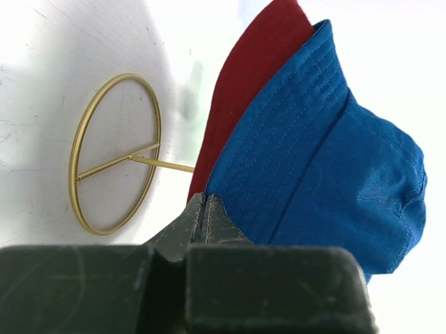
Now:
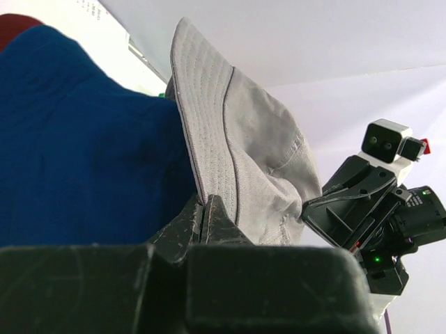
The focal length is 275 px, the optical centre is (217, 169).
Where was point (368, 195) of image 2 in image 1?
out of view
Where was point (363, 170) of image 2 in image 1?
out of view
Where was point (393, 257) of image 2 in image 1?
out of view
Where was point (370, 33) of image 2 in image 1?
out of view
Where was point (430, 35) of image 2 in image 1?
out of view
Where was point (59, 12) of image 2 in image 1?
out of view
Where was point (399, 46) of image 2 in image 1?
out of view
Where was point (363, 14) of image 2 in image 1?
out of view
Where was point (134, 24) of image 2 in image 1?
out of view
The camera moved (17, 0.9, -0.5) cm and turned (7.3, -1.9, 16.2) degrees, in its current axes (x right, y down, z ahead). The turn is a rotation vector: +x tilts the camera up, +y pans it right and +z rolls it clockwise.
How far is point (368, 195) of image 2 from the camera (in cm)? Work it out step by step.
Same point in image 1: out of view, so can't triangulate
Estimated depth ≈ 29.3 cm
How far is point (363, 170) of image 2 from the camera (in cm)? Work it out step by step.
Same point in image 1: out of view, so can't triangulate
Estimated depth ≈ 30.8 cm
